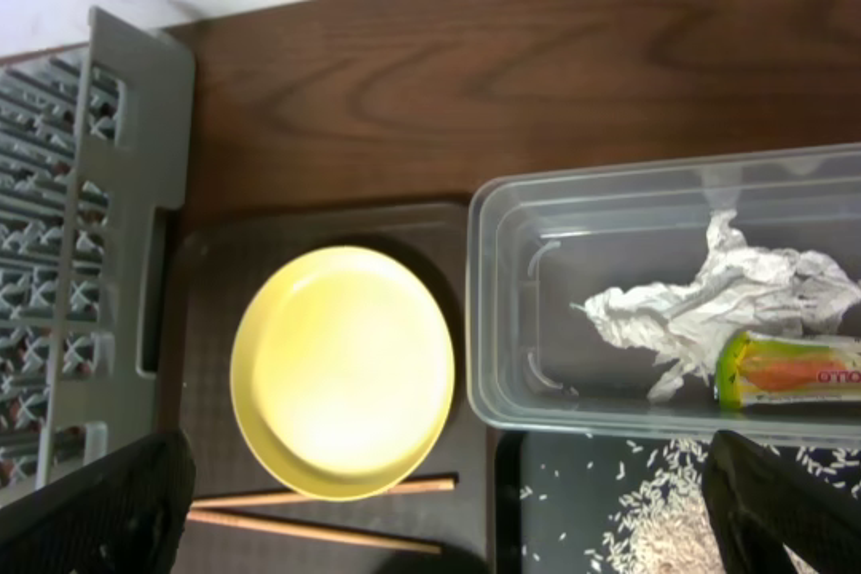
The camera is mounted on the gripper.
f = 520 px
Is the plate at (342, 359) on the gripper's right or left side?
left
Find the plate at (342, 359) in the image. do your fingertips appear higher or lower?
lower
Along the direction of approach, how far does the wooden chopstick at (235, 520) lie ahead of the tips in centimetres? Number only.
22.5
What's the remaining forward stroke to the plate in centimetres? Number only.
27.1
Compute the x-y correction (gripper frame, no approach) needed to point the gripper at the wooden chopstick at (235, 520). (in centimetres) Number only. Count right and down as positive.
[-16.8, +27.3]
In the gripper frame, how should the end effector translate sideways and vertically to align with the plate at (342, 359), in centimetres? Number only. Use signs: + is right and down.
[-8.0, +15.0]
